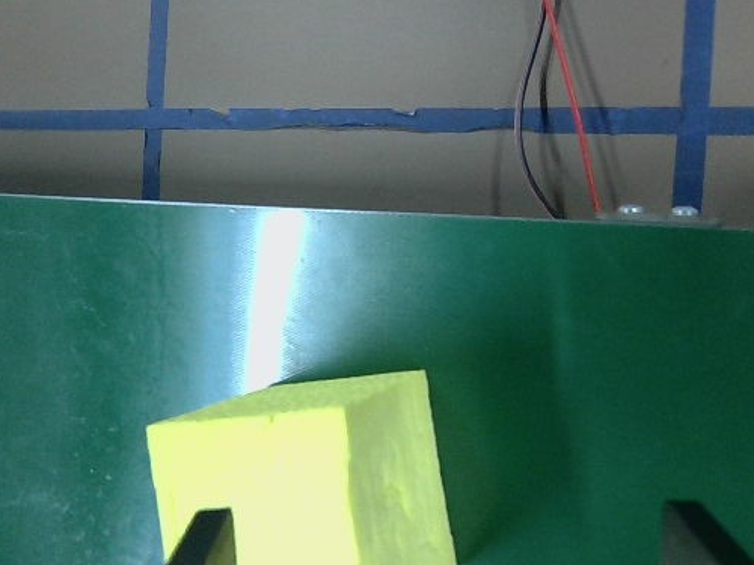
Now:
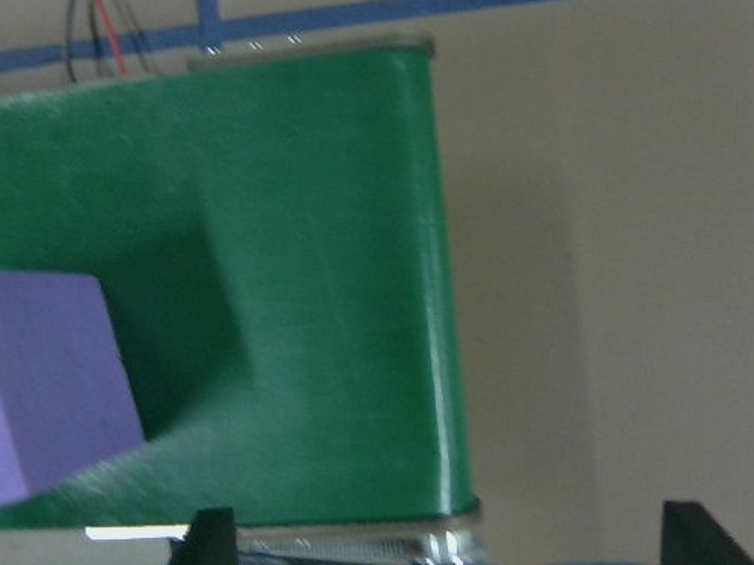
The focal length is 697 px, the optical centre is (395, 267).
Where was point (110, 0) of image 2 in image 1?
[570, 67]
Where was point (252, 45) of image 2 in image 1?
[748, 145]
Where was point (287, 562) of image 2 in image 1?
out of view
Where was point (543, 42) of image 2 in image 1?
out of view
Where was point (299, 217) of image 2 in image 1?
out of view
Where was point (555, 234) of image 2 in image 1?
out of view
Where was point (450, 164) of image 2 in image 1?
out of view
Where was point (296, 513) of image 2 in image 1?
out of view
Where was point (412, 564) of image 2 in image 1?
out of view
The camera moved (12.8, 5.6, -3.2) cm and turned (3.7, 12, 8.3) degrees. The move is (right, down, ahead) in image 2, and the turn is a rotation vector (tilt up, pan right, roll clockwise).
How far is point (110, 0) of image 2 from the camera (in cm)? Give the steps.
In image 1: (570, 67)
Lens distortion: small
Without the rotation = (570, 67) rotated by (-3.7, -12, -8.3) degrees = (393, 108)
Parallax in x = 393 - 110 = 283 px
Pixels from centre = 393 - 395 = -2 px
Depth = (focal length * move right - pixels from centre * move ahead) / parallax = (697 * 12.8 - (-2) * (-3.2)) / 283 = (8921.6 - 6.4) / 283 = 8915.2 / 283 = 31.5 cm
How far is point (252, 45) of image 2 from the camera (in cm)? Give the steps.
In image 1: (748, 145)
Lens distortion: small
Without the rotation = (748, 145) rotated by (-3.7, -12, -8.3) degrees = (562, 163)
Parallax in x = 562 - 252 = 310 px
Pixels from centre = 562 - 395 = 167 px
Depth = (focal length * move right - pixels from centre * move ahead) / parallax = (697 * 12.8 - 167 * (-3.2)) / 310 = (8921.6 - (-534.4)) / 310 = 9456 / 310 = 30.5 cm
